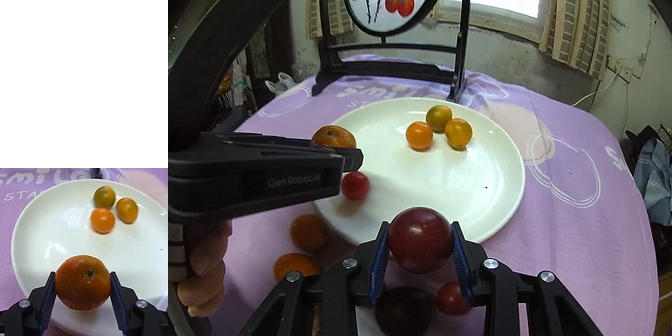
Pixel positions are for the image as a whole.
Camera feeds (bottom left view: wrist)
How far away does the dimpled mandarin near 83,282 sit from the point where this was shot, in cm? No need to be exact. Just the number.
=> 10
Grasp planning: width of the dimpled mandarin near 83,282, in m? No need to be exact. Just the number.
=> 0.04
